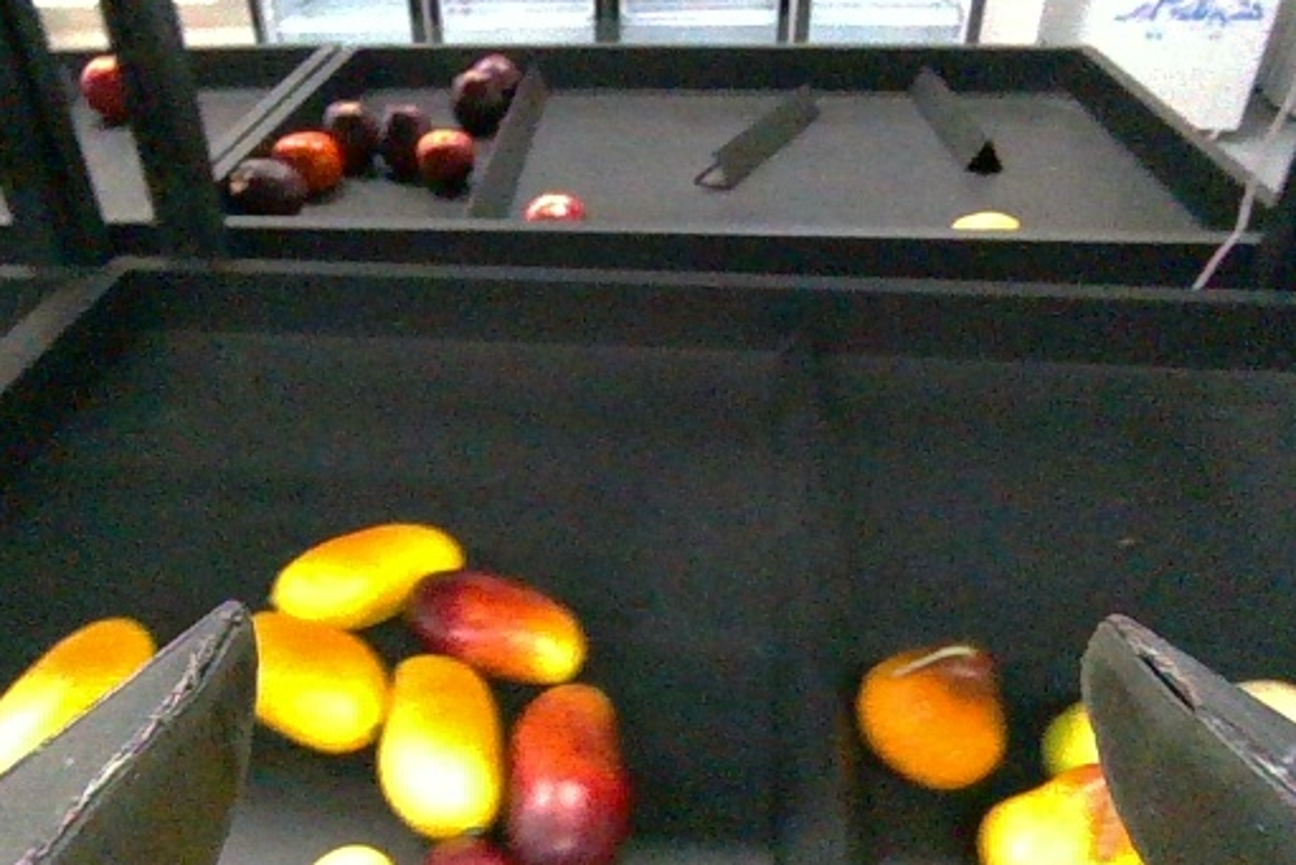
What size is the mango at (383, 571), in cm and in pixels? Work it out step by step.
Actual size ~ 12.3 cm
Endpoints: (276, 607), (457, 547)
Apparent size = sqrt((457 - 276)**2 + (607 - 547)**2) = 191 px
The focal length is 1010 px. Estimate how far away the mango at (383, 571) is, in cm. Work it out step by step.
Depth = focal length * actual size / apparent size = 1010 * 12.3 / 191 = 65.0 cm
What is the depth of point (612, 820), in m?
0.51
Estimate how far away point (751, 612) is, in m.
0.68
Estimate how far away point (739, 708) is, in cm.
61.0
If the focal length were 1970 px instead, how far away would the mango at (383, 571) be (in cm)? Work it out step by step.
Depth = focal length * actual size / apparent size = 1970 * 12.3 / 191 = 126.9 cm
